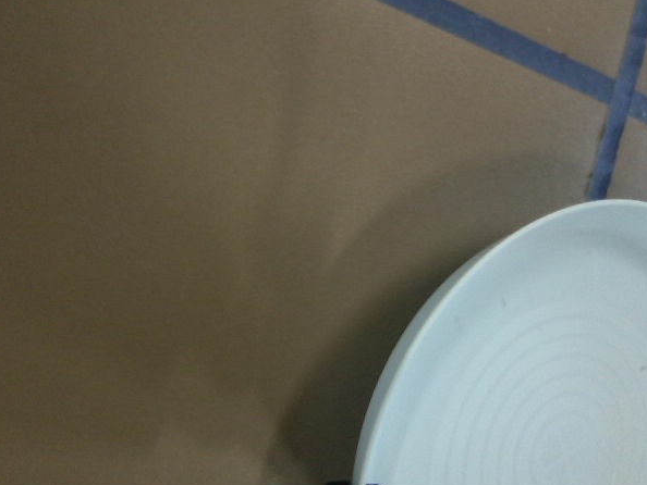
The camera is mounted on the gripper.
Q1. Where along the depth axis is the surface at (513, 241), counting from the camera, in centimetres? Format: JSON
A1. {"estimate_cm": 16.4}

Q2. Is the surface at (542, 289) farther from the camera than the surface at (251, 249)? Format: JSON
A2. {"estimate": true}

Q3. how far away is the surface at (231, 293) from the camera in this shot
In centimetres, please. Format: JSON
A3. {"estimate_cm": 15.1}

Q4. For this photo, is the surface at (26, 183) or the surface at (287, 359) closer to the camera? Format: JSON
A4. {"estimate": "surface at (26, 183)"}

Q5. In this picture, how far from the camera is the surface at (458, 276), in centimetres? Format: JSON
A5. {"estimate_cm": 16.0}

